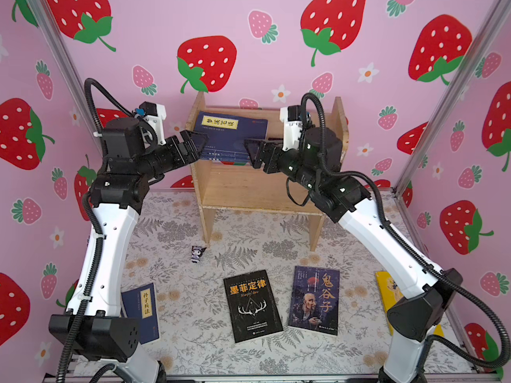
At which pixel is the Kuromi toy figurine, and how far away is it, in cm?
(196, 252), 100.9 cm
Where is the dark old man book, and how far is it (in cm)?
(314, 303), 90.6 cm
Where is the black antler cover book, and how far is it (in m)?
(253, 311), 0.886 m
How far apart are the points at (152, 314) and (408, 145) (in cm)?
110.5
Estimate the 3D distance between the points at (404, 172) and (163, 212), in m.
1.016
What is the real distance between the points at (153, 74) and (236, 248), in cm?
63.7
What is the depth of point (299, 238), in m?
1.089
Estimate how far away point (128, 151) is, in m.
0.506
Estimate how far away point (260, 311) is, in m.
0.889
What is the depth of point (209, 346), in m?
0.836
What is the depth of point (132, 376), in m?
0.568
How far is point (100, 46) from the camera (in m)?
0.836
